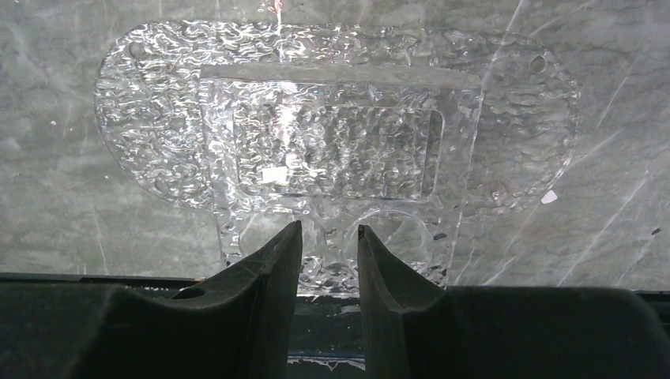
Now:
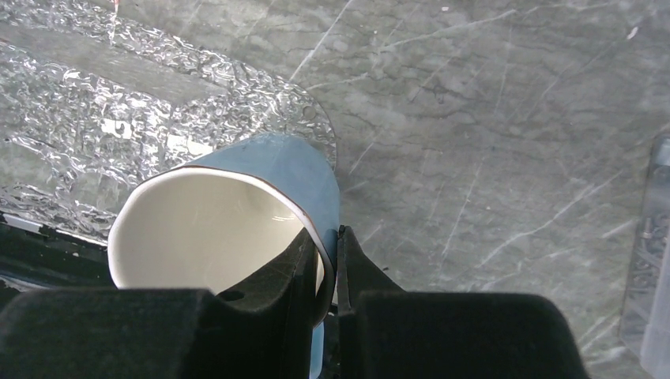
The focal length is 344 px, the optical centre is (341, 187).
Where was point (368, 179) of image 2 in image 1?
[624, 125]
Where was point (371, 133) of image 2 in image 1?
[624, 64]
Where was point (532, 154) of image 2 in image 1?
out of view
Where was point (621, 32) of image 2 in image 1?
out of view
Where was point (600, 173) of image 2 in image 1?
out of view
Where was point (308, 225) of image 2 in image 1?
moved
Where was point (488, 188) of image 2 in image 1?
out of view
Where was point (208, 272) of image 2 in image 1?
hidden
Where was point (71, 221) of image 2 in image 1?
hidden
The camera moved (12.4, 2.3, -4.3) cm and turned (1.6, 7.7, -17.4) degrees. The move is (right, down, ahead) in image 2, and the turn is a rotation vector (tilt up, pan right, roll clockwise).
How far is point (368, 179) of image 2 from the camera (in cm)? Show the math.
Match in image 1: (624, 125)
Lens distortion: small
With the camera's turn undone = (624, 125) rotated by (-1.6, -7.7, 17.4) degrees = (557, 213)
Parallax in x = 557 - 368 = 189 px
Pixels from centre = 557 - 341 = 216 px
Depth = (focal length · move right - pixels from centre · move ahead) / parallax = (344 · 12.4 - 216 · (-4.3)) / 189 = (4265.6 - (-928.8)) / 189 = 5194.4 / 189 = 27.5 cm
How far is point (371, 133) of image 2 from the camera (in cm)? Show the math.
Match in image 1: (624, 64)
Lens distortion: small
With the camera's turn undone = (624, 64) rotated by (-1.6, -7.7, 17.4) degrees = (572, 160)
Parallax in x = 572 - 371 = 201 px
Pixels from centre = 572 - 341 = 231 px
Depth = (focal length · move right - pixels from centre · move ahead) / parallax = (344 · 12.4 - 231 · (-4.3)) / 201 = (4265.6 - (-993.3)) / 201 = 5258.9 / 201 = 26.2 cm
